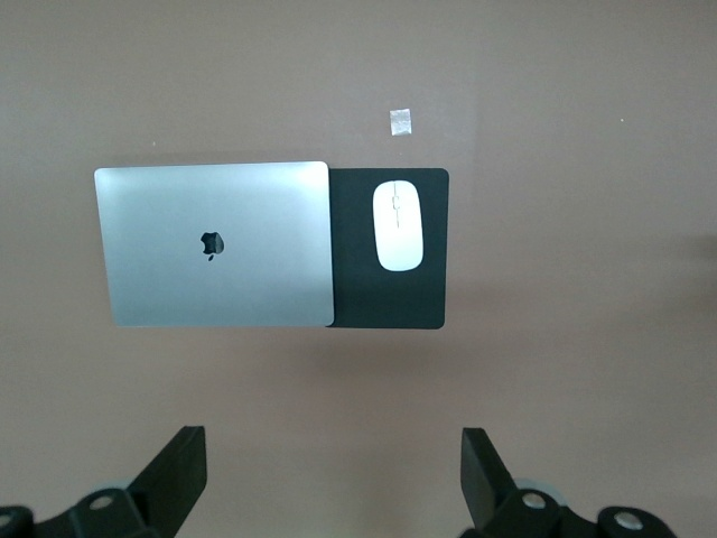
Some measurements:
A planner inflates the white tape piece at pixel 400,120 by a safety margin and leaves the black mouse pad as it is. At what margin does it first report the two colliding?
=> Roughly 4.0 cm
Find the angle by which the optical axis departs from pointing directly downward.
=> Roughly 11 deg
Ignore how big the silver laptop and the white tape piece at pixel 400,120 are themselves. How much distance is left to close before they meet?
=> Roughly 8.9 cm
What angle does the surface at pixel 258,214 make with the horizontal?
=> Roughly 1 deg
